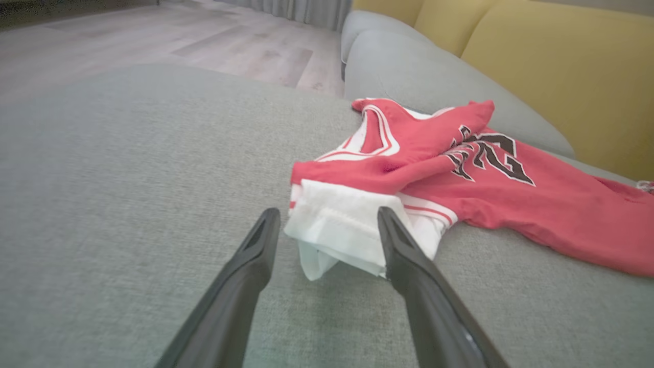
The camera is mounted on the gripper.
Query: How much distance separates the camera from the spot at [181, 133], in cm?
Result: Maybe 21.4 centimetres.
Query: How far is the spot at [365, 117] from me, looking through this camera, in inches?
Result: Estimated at 10.7 inches.
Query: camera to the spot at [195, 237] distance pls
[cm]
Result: It's roughly 14.4 centimetres from the lens.
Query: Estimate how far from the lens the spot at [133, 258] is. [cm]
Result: The depth is 12.8 centimetres.
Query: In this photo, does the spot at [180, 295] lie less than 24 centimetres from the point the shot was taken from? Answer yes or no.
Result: yes
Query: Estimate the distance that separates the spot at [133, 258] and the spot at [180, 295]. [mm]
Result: It comes to 34 millimetres.
